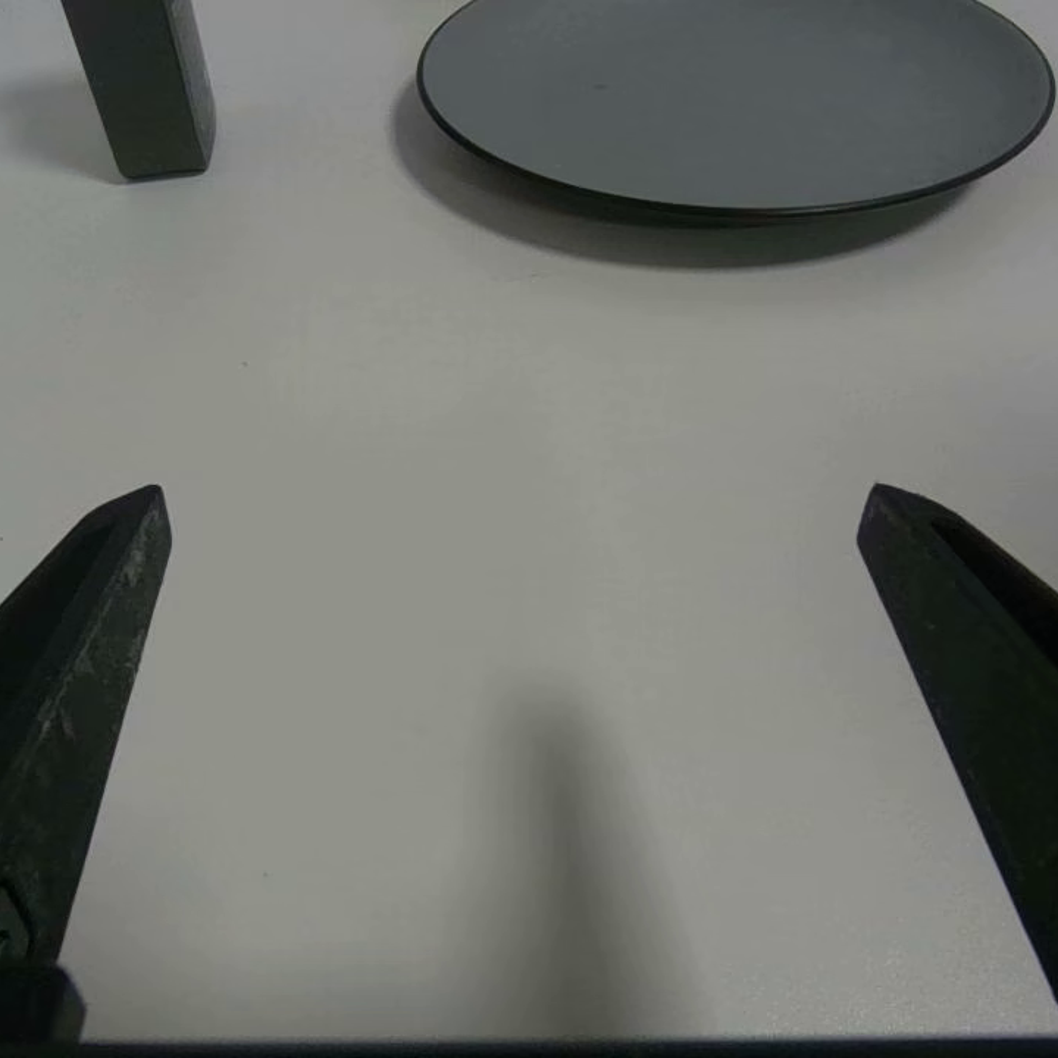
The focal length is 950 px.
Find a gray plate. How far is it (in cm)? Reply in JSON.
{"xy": [714, 108], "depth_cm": 35.5}
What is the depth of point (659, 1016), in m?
0.16
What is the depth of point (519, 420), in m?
0.26
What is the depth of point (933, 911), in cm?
17.0
